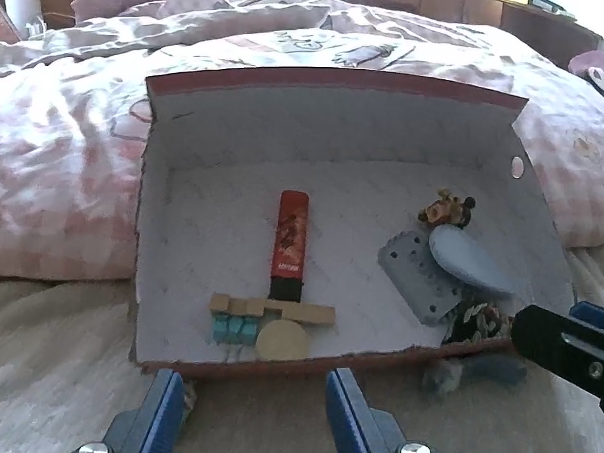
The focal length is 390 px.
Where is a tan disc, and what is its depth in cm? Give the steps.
Location: (284, 339)
Opposite edges: (257, 339), (308, 339)
Span in pixels = 308 - 257 = 51 px
True span ≈ 3.1 cm
Distance = focal length * true span / span in pixels = 390 * 3.1 / 51 = 23.7 cm
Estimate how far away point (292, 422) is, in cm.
20.3
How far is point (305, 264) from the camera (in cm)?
25.5
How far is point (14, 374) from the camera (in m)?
0.223
